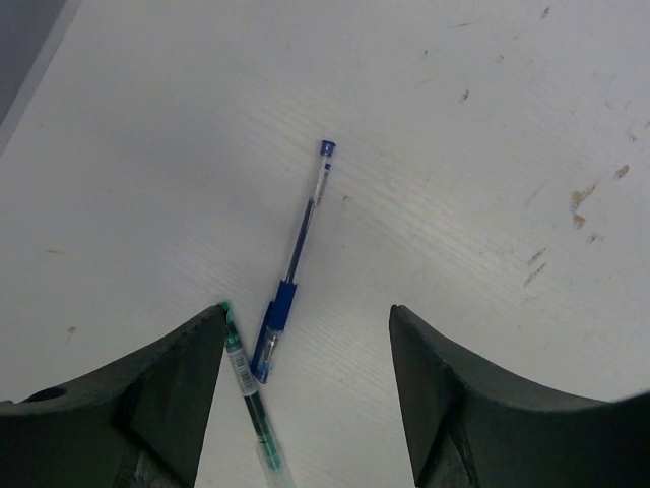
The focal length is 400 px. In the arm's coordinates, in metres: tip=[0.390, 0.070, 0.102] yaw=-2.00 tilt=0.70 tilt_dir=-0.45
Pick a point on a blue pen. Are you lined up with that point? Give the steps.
Blue pen: at (276, 315)
Going straight down, the gripper lands at: (313, 267)
Gap right in the image ~ -0.022 m
Gap up in the image ~ -0.027 m
Image right, in the arm's axes = (cos(yaw), sin(yaw)) = (cos(-2.00), sin(-2.00)) = (-0.416, -0.909)
Image up, in the arm's axes = (-sin(yaw), cos(yaw)) = (0.909, -0.416)
Move = gap right * image right + gap up * image up = -0.022 * (-0.416, -0.909) + (-0.027) * (0.909, -0.416) = (-0.015, 0.031) m
New position = tip + move = (0.390, 0.070) + (-0.015, 0.031) = (0.375, 0.101) m
Length of the move = sqrt((-0.015)**2 + 0.031**2) = 0.034 m
Lined up (within 0.02 m)? 0.034 >= 0.02, so no
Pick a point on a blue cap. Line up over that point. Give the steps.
Blue cap: at (328, 146)
Going straight down, the gripper lands at: (313, 267)
Gap right in the image ~ 0.009 m
Gap up in the image ~ 0.070 m
Image right, in the arm's axes = (cos(yaw), sin(yaw)) = (cos(-2.00), sin(-2.00)) = (-0.416, -0.909)
Image up, in the arm's axes = (-sin(yaw), cos(yaw)) = (0.909, -0.416)
Move = gap right * image right + gap up * image up = 0.009 * (-0.416, -0.909) + 0.070 * (0.909, -0.416) = (0.060, -0.037) m
New position = tip + move = (0.390, 0.070) + (0.060, -0.037) = (0.450, 0.033) m
Length of the move = sqrt(0.060**2 + (-0.037)**2) = 0.070 m
Already lined up (within 0.02 m)? 0.070 >= 0.02, so no
